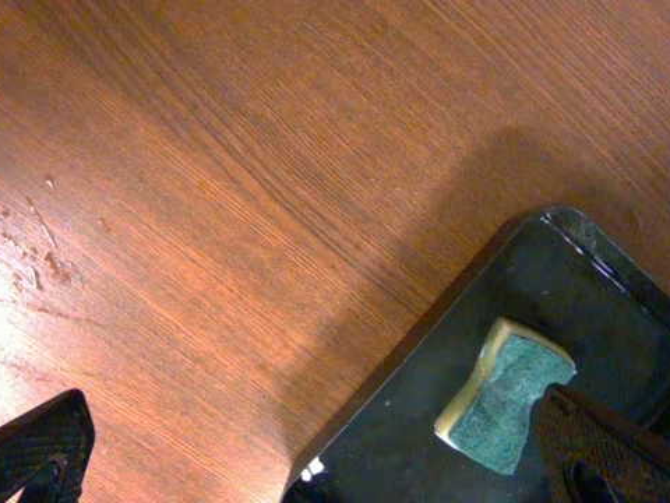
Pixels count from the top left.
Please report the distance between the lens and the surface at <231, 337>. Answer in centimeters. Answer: That's 31.1 centimeters.
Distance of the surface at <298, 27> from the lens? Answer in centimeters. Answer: That's 29.1 centimeters.
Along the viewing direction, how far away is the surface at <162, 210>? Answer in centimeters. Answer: The surface at <162, 210> sits about 29.8 centimeters away.
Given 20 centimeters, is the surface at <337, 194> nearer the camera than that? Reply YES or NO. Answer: NO
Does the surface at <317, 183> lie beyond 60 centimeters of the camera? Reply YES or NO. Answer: NO
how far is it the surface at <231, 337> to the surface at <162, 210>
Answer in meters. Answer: About 0.098 meters apart.
